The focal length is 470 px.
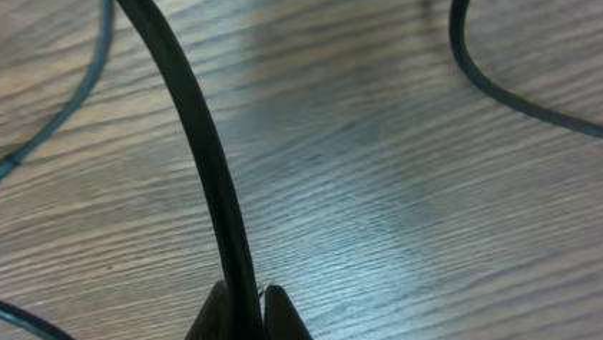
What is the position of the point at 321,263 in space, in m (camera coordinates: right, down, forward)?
(0.009, 0.044, 0.227)

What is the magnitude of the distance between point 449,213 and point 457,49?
7.3 cm

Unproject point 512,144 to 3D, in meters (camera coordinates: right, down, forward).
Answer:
(0.087, -0.011, 0.201)

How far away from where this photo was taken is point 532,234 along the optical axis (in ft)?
0.718

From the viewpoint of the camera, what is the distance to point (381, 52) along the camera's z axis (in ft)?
0.607

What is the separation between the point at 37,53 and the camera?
0.185 metres

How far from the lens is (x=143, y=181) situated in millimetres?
210

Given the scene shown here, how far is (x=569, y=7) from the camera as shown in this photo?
0.584 ft

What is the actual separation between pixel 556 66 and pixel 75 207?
0.218 meters

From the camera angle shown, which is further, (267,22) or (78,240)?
(78,240)

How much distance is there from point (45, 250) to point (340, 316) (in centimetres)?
15.2

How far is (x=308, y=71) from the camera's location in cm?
18.8

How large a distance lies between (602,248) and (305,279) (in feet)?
0.438

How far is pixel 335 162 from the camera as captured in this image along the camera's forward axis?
0.672ft

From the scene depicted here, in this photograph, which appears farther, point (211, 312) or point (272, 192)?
point (272, 192)

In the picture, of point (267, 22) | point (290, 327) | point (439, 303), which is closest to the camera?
point (290, 327)

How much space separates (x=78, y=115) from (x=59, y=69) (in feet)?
0.070

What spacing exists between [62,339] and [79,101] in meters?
0.140

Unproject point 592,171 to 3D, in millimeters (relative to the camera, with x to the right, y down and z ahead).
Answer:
(121, 0, 206)

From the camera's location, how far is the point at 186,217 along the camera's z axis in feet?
0.713

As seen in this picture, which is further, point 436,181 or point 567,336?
point 567,336

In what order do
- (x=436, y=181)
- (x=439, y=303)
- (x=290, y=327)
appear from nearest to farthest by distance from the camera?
(x=290, y=327), (x=436, y=181), (x=439, y=303)

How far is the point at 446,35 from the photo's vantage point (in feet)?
0.598
